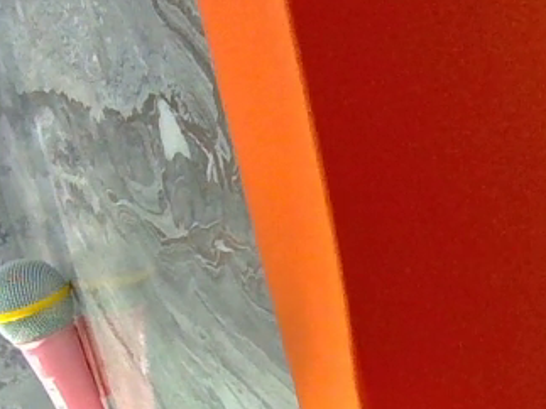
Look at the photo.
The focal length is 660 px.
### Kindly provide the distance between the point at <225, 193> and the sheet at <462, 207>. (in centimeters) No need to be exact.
11cm

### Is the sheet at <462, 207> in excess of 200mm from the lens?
No.

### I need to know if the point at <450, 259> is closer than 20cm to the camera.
Yes.

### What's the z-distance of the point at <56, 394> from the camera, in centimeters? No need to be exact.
Estimated at 46cm.

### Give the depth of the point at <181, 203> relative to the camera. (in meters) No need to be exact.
Around 0.21m.

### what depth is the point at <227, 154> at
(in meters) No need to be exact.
Somewhere near 0.17m.

